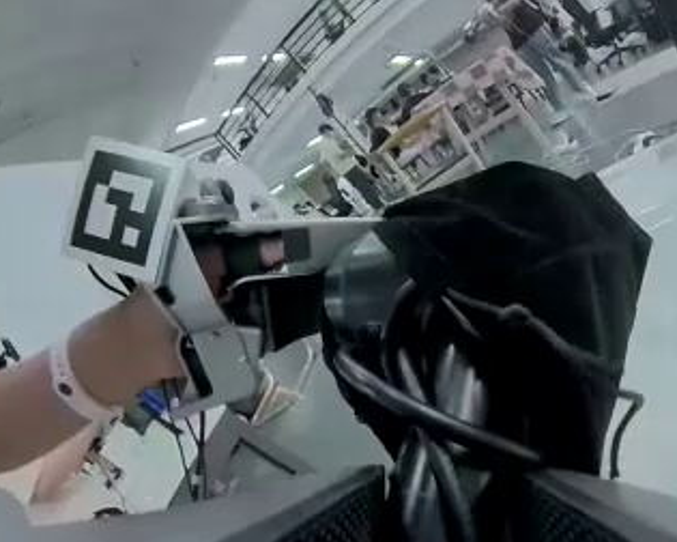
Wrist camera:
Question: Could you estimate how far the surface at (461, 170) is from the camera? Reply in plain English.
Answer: Depth: 1.53 m.

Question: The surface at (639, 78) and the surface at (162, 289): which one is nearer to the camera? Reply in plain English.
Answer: The surface at (162, 289), by the look of it.

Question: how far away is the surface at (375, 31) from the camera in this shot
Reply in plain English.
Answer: Looks like 4.99 m.

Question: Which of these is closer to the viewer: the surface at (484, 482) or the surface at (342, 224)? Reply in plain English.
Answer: The surface at (484, 482), it seems.

